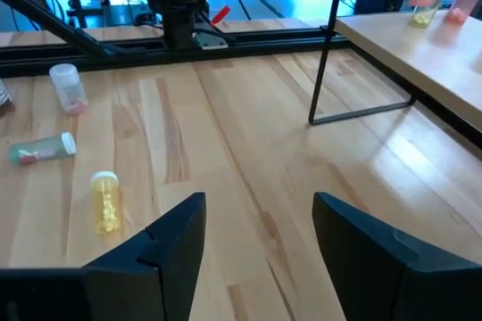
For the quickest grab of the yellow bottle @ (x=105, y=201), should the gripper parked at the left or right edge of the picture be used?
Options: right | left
left
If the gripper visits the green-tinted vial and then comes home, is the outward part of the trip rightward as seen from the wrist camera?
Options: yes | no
no
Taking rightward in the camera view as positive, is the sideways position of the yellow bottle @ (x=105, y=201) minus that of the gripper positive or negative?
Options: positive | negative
negative
